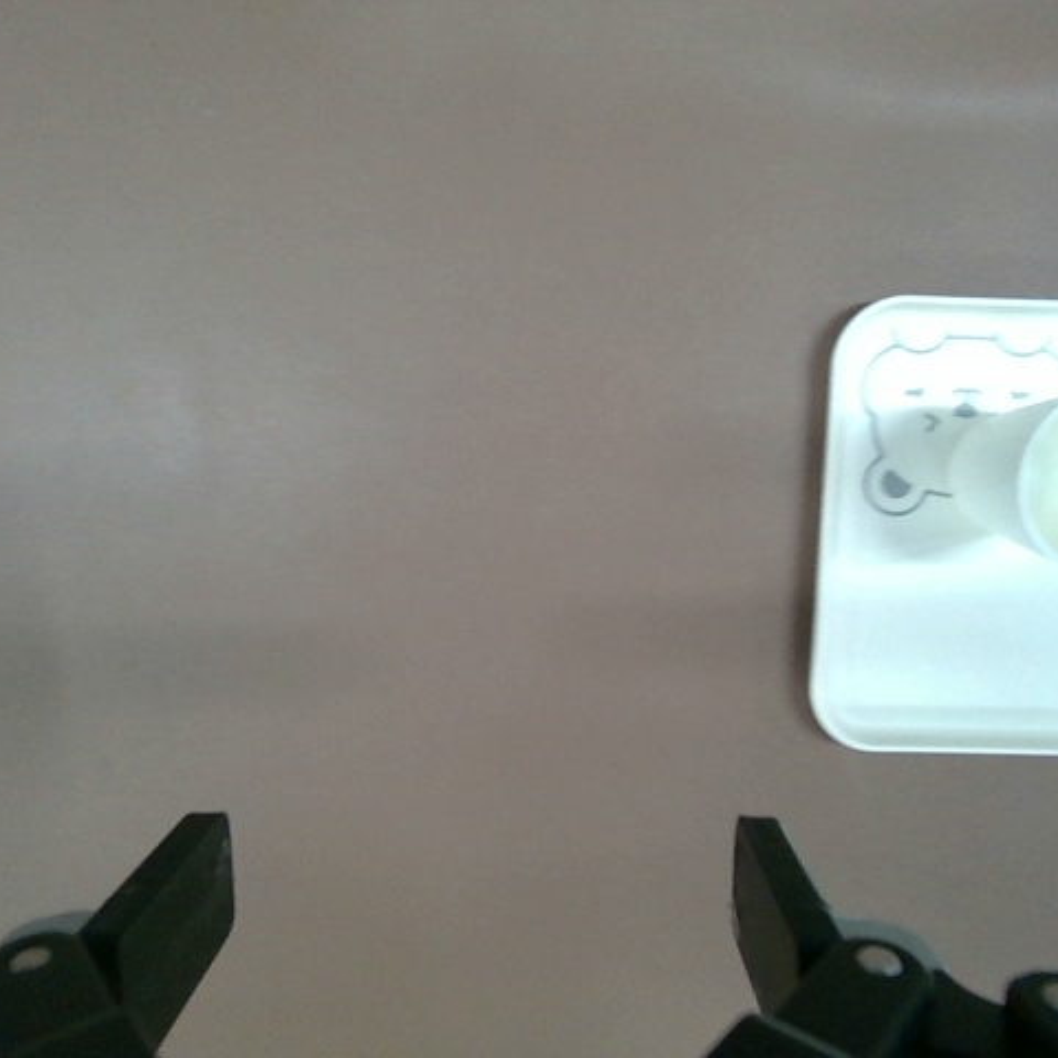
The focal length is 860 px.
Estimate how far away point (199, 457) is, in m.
0.421
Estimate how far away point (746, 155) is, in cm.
40.0
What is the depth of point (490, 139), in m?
0.401
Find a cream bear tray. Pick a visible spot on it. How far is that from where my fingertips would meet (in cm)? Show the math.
Where the fingertips would meet: pixel (482, 861), depth ≈ 16.4 cm
Cream bear tray: pixel (962, 640), depth ≈ 42.5 cm
Ahead = object depth − fingertip depth = 42.5 − 16.4 = 26.1 cm
Right of the fingertips ≈ 22.3 cm
Down from the fingertips ≈ -1.1 cm
Straight-line distance = √(ahead² + right² + down²) = √(26.1² + 22.3² + (-1.1)²) = 34.3 cm
